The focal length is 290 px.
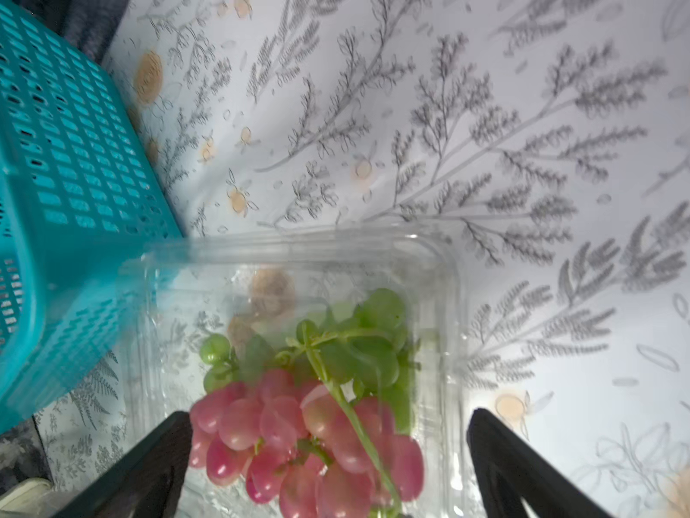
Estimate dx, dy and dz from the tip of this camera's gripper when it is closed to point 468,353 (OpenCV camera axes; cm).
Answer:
(6.5, -0.9, 5.0)

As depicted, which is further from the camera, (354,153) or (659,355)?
(354,153)

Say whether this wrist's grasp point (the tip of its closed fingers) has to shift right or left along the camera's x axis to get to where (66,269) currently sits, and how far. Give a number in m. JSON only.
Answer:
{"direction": "left", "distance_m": 0.129}

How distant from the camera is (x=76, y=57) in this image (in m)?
0.213

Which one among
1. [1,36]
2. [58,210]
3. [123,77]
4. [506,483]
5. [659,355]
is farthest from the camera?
[123,77]

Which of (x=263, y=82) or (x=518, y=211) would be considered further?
(x=263, y=82)

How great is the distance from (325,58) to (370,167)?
0.065 meters

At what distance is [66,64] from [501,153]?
0.295 meters

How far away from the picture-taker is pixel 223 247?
0.206 m

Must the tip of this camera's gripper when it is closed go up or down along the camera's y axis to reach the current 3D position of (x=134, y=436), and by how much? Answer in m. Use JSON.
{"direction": "down", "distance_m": 0.117}

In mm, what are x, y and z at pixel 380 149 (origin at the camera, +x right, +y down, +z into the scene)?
(18, -54, 155)

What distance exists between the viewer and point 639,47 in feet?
0.371

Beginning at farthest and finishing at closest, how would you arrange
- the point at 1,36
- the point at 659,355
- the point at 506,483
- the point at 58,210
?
the point at 1,36 > the point at 58,210 > the point at 659,355 > the point at 506,483

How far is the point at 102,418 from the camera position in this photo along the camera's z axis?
308 millimetres

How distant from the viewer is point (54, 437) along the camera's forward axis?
1.219 ft

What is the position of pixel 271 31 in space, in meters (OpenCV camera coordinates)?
(-0.046, -0.131, 0.178)

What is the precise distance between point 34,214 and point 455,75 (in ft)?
0.670

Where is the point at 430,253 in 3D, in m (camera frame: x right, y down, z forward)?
(0.042, -0.003, 0.148)

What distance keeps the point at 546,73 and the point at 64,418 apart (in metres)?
0.570

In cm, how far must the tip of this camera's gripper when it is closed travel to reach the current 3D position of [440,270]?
8.7

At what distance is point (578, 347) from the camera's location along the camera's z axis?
12.7cm

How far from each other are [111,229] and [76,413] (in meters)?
0.326

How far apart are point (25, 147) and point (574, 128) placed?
25.5cm

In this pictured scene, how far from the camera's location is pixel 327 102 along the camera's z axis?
16.5 cm

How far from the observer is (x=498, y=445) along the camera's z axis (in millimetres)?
86

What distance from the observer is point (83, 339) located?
204 mm

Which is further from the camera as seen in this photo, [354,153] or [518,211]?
[354,153]
